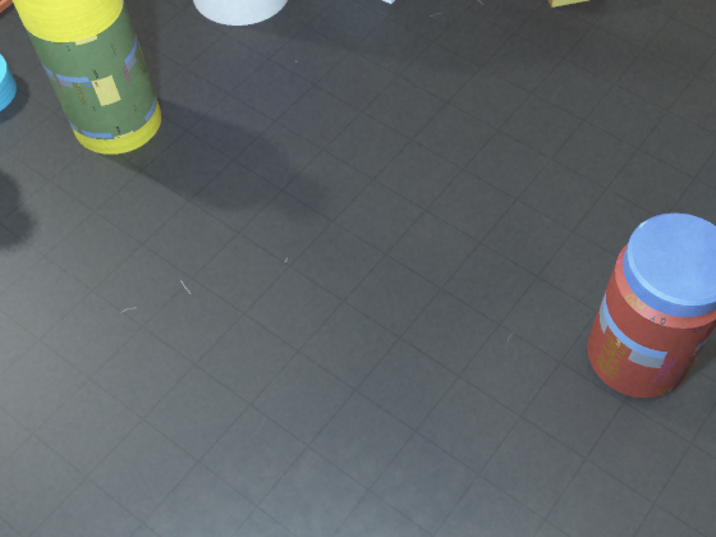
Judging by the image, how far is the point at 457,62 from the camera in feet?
2.199

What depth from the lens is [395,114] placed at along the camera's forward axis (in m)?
0.644

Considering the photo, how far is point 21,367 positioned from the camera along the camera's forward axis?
21.49 inches

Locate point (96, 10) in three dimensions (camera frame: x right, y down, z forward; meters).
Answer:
(-0.152, -0.150, 0.542)

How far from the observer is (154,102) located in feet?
2.073

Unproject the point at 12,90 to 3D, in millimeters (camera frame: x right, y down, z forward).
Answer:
(-246, -127, 664)

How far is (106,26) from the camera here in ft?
1.818

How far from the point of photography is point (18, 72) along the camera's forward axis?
0.681 metres

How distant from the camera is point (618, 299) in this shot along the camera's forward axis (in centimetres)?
45.9

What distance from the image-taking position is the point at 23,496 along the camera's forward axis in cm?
50.1

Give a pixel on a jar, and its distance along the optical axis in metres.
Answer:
(662, 303), 0.432 metres
